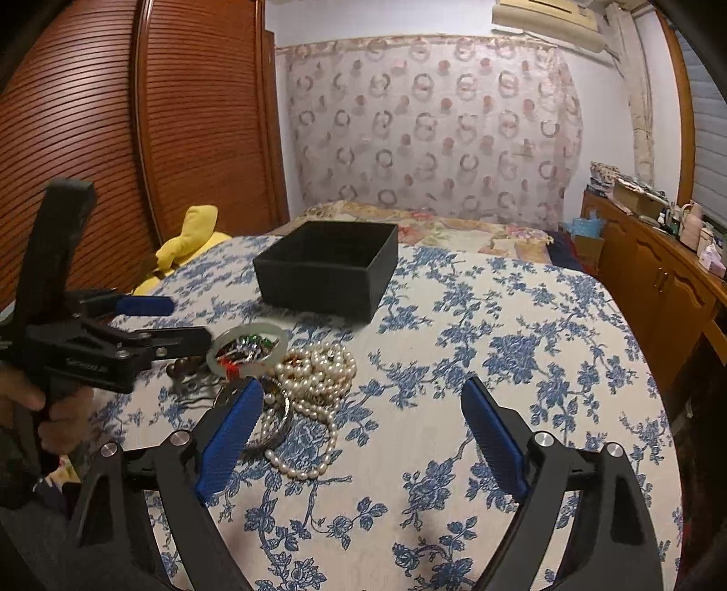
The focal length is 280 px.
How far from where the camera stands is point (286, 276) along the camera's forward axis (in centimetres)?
27.2

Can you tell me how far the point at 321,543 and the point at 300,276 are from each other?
0.224 metres

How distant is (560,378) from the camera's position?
0.189 meters

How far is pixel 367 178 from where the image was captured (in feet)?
6.866

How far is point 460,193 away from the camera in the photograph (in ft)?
6.357

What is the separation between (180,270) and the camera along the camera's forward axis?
0.421 m

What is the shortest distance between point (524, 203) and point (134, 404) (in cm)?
232.8

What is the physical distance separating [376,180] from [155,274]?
1.879 metres

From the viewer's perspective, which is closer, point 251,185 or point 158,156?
point 158,156

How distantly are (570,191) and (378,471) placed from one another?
2.376 metres

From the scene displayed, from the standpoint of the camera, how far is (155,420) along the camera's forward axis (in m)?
0.177

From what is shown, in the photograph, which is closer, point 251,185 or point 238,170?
point 238,170

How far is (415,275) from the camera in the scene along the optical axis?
1.127 ft

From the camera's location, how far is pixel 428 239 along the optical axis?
119.2 cm

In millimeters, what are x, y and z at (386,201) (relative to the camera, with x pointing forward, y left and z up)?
(2156, -206, 850)

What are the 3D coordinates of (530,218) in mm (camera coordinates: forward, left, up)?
(1813, -1309, 681)

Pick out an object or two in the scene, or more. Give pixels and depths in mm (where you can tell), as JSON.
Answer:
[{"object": "pearls", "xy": [317, 377], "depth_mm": 203}, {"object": "floral bedspread", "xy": [454, 227], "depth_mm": 1284}, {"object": "metal bangle", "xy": [272, 428]}]

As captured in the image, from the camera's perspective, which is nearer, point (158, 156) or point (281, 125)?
point (158, 156)
